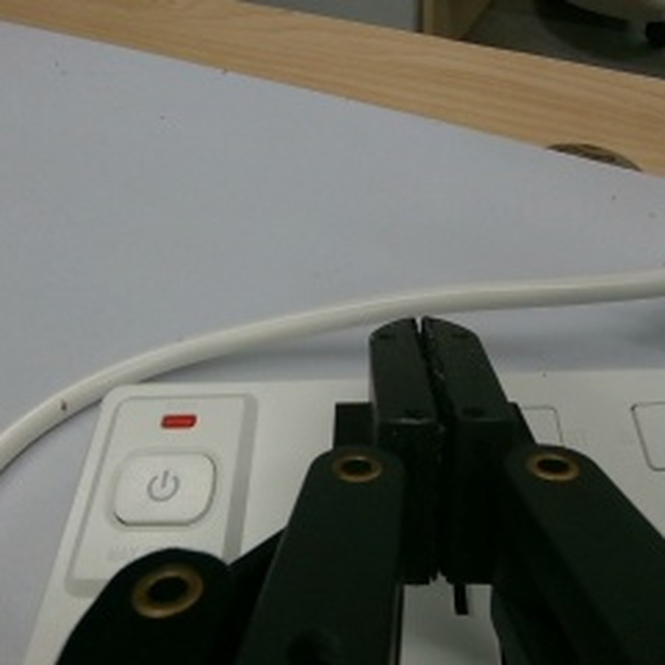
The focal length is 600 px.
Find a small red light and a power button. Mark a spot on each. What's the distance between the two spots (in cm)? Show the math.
Small red light: pixel (178, 422), depth ≈ 11.6 cm
Power button: pixel (167, 477), depth ≈ 11.0 cm
Offset in the image plane ≈ 0.9 cm
Depth offset = 11.6 − 11.0 = 0.6 cm
Straight-line distance = √(offset in the image plane² + depth offset²) = √(0.9² + 0.6²) = 1.1 cm
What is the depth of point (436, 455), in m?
0.08
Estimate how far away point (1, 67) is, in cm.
26.6
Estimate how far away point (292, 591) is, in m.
0.05
